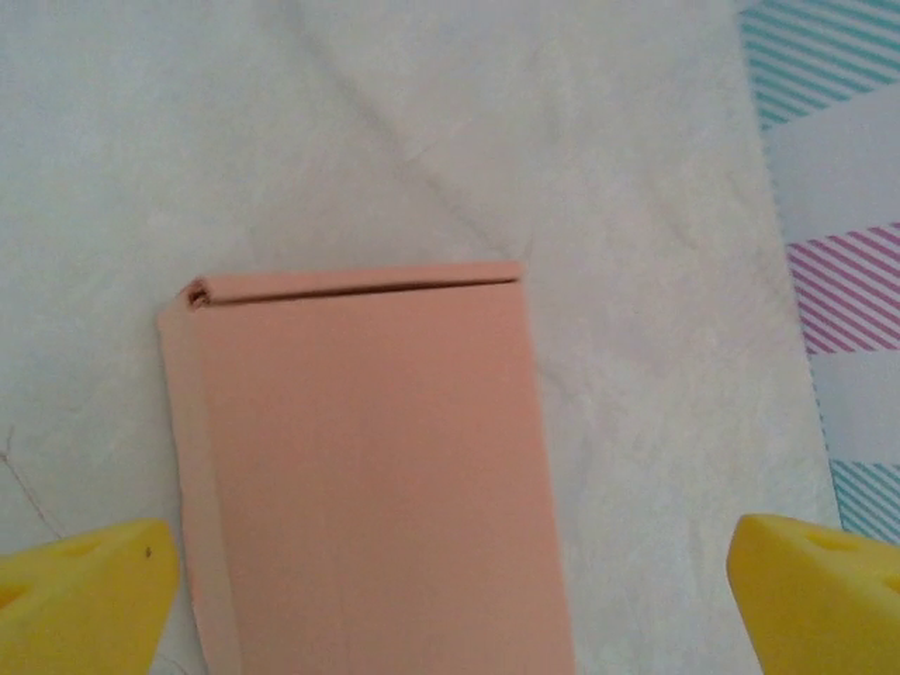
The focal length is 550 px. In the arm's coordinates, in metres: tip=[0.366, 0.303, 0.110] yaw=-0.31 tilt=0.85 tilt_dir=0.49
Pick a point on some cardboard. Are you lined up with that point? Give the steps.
Cardboard: pixel (370, 530)
Where the gripper would land if lowered straight down: (317, 504)
Offset right in the picture ~ 0.015 m
Offset up in the picture ~ -0.008 m
Picture right, in the arm's axes = (cos(yaw), sin(yaw)) = (cos(-0.31), sin(-0.31)) = (0.952, -0.305)
Picture up, in the arm's axes = (-sin(yaw), cos(yaw)) = (0.305, 0.952)
Move = offset right * picture right + offset up * picture up = 0.015 * (0.952, -0.305) + (-0.008) * (0.305, 0.952) = (0.012, -0.012) m
Target = tip + move = (0.366, 0.303) + (0.012, -0.012) = (0.378, 0.291) m
Distance to move = sqrt(0.012**2 + (-0.012)**2) = 0.017 m
Lined up (within 0.02 m)? 0.017 < 0.02, so yes
